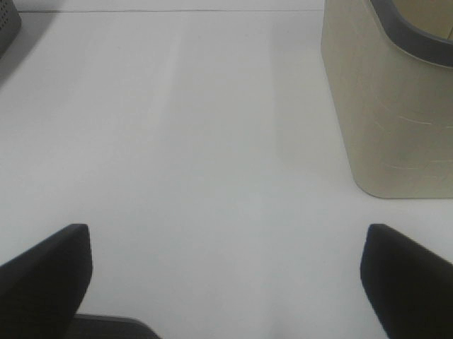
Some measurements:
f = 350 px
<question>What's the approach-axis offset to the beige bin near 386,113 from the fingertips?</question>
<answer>0.21 m</answer>
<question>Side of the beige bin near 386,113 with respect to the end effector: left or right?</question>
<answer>Right</answer>
